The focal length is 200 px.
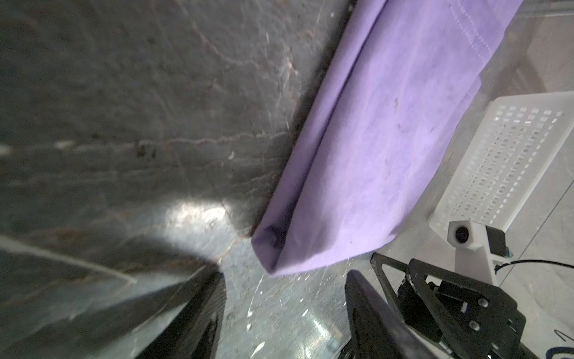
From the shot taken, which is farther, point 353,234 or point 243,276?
point 353,234

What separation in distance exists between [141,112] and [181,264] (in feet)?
0.185

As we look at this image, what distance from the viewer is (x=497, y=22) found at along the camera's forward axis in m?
0.136

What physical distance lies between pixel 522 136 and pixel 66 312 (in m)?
0.560

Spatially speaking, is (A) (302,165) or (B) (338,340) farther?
(B) (338,340)

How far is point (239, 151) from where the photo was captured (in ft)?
0.254

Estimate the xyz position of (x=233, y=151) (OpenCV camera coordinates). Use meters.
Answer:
(-0.020, -0.007, 0.076)

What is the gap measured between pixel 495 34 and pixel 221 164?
20.3 cm

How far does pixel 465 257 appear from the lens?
0.246m

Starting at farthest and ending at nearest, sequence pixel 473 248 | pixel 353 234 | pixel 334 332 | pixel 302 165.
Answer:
pixel 334 332, pixel 473 248, pixel 353 234, pixel 302 165

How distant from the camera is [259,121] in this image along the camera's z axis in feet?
0.255

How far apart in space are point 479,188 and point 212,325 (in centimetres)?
50.8

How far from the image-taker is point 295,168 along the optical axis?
94 mm

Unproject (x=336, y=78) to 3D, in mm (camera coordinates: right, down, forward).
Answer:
(21, -36, 84)

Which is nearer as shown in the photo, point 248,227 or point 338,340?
point 248,227

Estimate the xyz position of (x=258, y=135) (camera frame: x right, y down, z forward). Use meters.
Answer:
(-0.011, -0.013, 0.080)

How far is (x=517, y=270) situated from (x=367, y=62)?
29.91 inches

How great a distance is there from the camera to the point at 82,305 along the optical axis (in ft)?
0.205

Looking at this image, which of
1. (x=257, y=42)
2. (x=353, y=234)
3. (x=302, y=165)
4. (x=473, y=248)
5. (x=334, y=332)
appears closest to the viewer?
(x=257, y=42)

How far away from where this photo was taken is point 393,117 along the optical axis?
106 millimetres

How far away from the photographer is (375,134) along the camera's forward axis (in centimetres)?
10.3

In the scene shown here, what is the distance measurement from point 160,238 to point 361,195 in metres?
0.101

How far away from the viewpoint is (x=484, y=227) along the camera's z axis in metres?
0.240
